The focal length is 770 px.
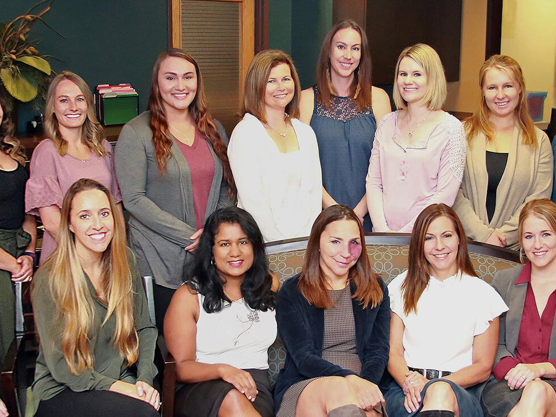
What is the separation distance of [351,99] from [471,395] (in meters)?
1.42

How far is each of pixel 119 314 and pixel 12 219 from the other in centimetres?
64

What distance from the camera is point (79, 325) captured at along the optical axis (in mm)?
2439

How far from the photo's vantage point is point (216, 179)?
3.06 m

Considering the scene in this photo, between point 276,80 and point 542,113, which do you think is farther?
point 542,113

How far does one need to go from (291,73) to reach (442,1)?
3741 mm

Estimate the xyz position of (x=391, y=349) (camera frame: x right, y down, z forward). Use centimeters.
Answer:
(39, 49, 263)

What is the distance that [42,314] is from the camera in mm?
2458

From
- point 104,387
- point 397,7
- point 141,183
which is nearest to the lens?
point 104,387

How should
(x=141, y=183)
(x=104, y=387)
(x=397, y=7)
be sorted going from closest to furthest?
(x=104, y=387)
(x=141, y=183)
(x=397, y=7)

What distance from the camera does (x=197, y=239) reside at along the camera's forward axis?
2932 mm

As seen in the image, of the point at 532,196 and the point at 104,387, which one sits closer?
the point at 104,387

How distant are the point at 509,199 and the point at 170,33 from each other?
332 cm

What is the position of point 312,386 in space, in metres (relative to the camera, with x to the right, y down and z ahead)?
(0.11, 0.57, 2.46)

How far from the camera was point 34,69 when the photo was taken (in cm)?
484

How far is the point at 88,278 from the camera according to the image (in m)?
2.53

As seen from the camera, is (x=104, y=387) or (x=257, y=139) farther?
(x=257, y=139)

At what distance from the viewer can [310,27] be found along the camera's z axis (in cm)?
630

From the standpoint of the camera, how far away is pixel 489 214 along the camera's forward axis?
3.18 m

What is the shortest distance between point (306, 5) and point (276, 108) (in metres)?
3.40

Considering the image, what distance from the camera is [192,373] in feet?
8.36

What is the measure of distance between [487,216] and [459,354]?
31.5 inches

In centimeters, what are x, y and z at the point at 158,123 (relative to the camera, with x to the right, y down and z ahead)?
(-46, -33, 297)
